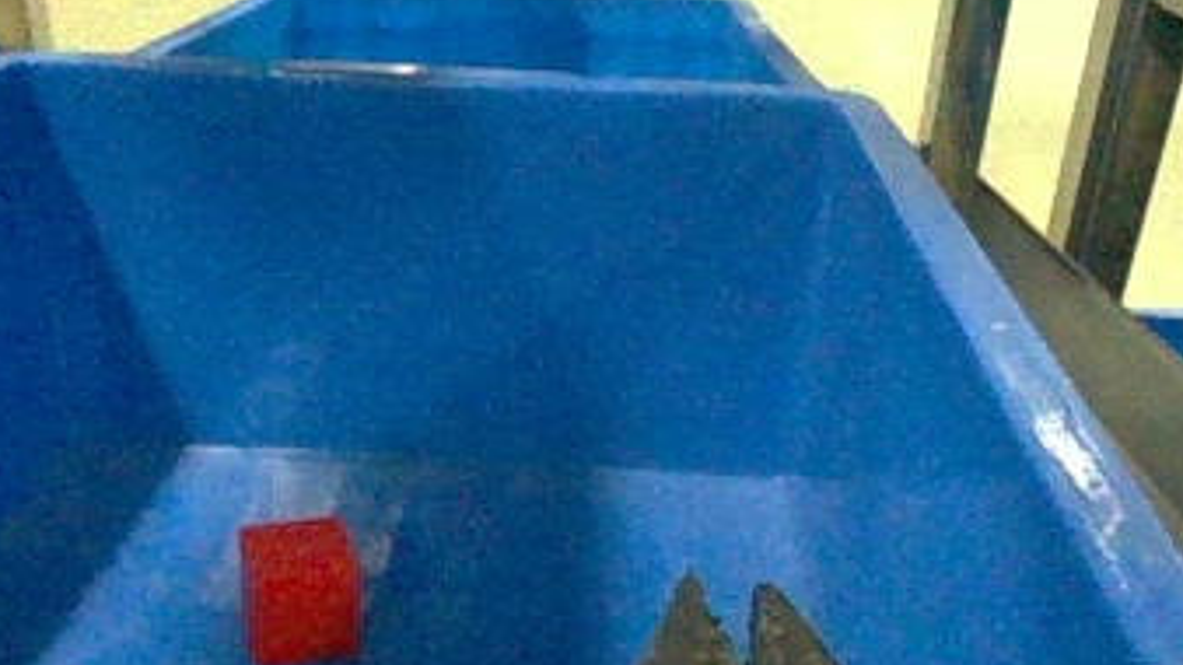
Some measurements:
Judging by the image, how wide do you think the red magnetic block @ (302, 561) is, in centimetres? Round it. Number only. 4
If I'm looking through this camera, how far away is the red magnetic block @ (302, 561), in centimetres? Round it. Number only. 47
